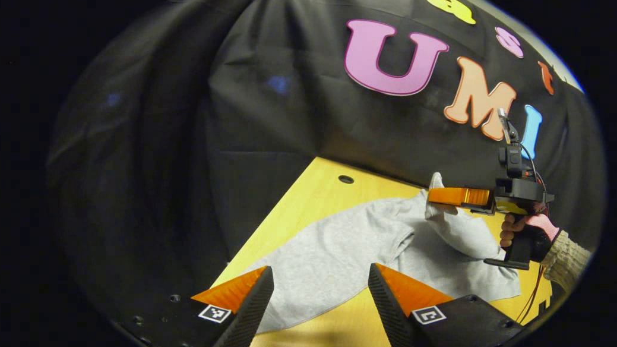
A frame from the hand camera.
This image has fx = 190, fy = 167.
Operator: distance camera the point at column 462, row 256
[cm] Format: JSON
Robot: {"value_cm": 30.4}
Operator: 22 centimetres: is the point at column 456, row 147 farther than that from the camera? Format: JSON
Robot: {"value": true}
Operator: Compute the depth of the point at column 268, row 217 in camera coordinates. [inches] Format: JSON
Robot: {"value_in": 15.2}
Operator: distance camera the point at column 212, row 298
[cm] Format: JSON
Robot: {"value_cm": 7.6}
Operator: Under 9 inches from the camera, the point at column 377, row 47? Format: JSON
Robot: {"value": false}
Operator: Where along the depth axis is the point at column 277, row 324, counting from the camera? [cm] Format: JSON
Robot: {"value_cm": 17.3}
